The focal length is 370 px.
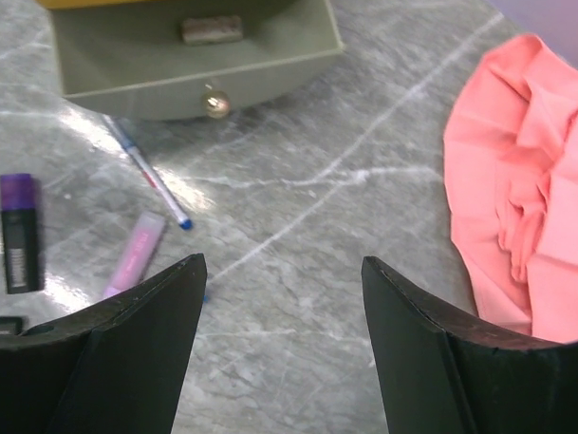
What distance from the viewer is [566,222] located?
0.356 meters

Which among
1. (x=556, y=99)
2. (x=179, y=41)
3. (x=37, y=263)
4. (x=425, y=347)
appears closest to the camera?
(x=425, y=347)

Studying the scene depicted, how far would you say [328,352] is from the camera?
0.358 meters

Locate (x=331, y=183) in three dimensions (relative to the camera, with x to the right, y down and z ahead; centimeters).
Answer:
(4.4, -3.4, 38.1)

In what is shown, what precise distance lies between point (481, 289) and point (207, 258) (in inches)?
10.62

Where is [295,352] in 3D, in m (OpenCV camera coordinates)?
(0.006, 0.129, 0.354)

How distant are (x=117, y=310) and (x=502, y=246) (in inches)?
15.56

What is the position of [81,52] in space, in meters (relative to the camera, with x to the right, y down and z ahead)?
(-0.164, -0.129, 0.294)

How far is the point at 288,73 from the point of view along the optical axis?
307 millimetres

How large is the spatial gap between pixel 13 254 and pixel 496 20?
0.563 meters

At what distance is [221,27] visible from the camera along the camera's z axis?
0.351 m

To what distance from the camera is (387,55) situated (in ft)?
1.346

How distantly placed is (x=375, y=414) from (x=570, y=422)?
0.360 meters

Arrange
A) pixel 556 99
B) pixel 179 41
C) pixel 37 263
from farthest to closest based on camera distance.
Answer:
pixel 556 99
pixel 179 41
pixel 37 263

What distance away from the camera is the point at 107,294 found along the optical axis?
0.326 metres

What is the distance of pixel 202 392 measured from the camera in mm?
339

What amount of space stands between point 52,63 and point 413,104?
370 mm

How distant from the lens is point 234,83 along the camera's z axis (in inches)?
11.89

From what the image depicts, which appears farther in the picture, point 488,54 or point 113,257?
point 488,54

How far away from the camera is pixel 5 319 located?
0.321m

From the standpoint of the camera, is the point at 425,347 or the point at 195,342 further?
the point at 195,342

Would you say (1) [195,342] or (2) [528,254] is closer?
(1) [195,342]

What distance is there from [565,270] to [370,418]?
24.0cm
